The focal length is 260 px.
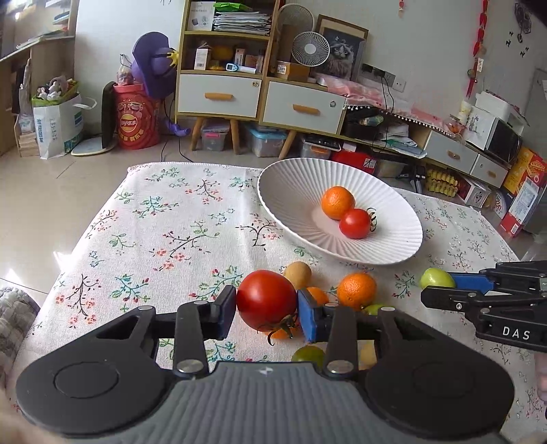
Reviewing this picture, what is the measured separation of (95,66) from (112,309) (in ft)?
5.011

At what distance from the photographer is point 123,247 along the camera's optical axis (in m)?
0.231

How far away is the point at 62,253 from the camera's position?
0.589m

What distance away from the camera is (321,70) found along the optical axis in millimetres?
1092

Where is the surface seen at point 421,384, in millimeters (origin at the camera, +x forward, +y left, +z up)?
(46, -38, -37)

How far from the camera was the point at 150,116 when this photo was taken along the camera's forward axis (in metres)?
1.052

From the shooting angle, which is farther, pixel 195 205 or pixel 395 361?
pixel 195 205

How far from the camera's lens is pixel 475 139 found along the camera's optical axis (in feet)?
3.779

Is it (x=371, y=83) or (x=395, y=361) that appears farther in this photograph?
(x=371, y=83)

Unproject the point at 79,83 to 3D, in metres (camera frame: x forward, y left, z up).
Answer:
(0.996, 1.097, 0.887)

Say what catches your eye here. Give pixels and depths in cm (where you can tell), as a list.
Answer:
- large red tomato (266, 299): 13.4 cm
- table (164, 222): 27.0 cm
- red bucket (138, 120): 102.0 cm
- paper bag (58, 126)

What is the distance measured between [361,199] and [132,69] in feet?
3.892

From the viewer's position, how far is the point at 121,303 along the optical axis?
0.184m

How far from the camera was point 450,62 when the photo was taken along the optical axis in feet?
3.288

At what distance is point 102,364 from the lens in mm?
51

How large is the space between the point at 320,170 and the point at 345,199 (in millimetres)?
86

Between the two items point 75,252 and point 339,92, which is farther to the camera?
point 339,92

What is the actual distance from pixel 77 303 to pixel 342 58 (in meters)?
1.438
